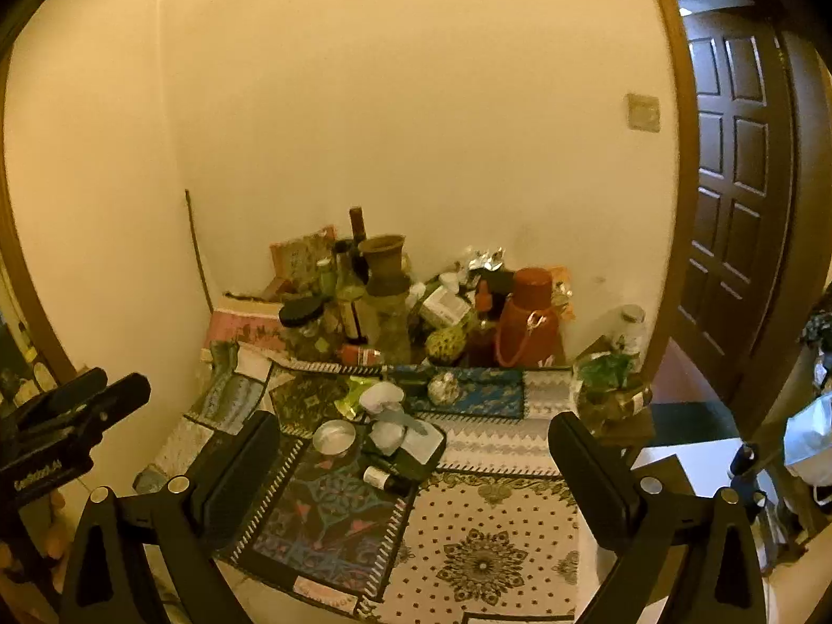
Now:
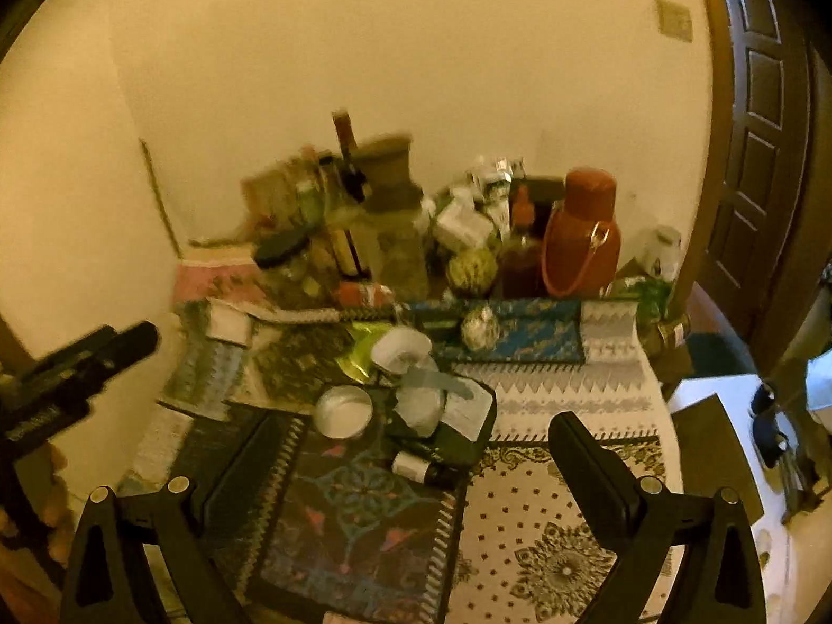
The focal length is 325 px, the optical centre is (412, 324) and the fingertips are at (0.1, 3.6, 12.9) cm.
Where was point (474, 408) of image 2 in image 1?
[427, 441]
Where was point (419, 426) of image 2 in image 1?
[385, 448]
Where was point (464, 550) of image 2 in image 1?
[406, 540]
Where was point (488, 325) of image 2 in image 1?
[448, 385]
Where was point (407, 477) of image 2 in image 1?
[373, 484]
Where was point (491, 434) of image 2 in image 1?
[438, 462]
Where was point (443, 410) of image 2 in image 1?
[403, 439]
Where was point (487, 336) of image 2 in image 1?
[447, 394]
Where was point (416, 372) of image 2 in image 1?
[387, 412]
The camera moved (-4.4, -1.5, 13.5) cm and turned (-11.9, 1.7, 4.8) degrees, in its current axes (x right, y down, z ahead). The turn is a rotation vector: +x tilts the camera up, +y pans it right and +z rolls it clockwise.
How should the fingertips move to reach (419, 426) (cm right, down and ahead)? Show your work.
In image 1: (385, 448)
Lens distortion: too large to triangulate
Estimated depth ≈ 27.3 cm
Right of the camera ≈ 0.6 cm
Down from the camera ≈ 8.9 cm
Offset = (right, down, depth) - fingertips = (0.6, 8.9, 27.3) - (0.1, 3.6, 12.9) = (0.5, 5.3, 14.4) cm
Between the fingers? no
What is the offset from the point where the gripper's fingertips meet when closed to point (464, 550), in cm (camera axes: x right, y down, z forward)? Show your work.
In image 1: (406, 540)
Lens distortion: noticeable, but triangulation still works here
With the camera's turn undone = (406, 540) rotated by (11.9, -1.7, -4.8) degrees = (411, 454)
Parallax in y = 454 - 550 = -96 px
Pixels from centre = 454 - 324 = 130 px
Depth = (focal length × move down - pixels from centre × move ahead) / parallax = (325 × (-1.5) - 130 × 13.5) / (-96) = (-487.5 - 1755) / (-96) = -2242.5 / (-96) = 23.4 cm
Right of the camera ≈ 4.5 cm
Down from the camera ≈ 20.0 cm
Offset = (right, down, depth) - fingertips = (4.5, 20.0, 23.4) - (0.1, 3.6, 12.9) = (4.4, 16.4, 10.5) cm
Between the fingers? no
